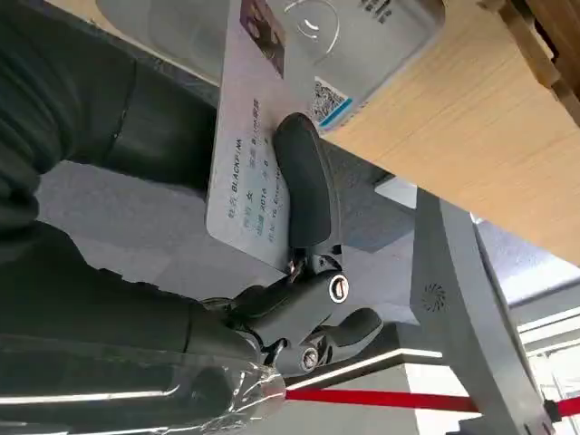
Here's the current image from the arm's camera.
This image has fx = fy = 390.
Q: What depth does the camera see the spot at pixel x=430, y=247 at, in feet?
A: Somewhere near 4.4 feet.
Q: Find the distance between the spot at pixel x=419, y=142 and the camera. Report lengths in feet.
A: Depth: 0.9 feet.
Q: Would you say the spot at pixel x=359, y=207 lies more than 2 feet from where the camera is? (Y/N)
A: Y
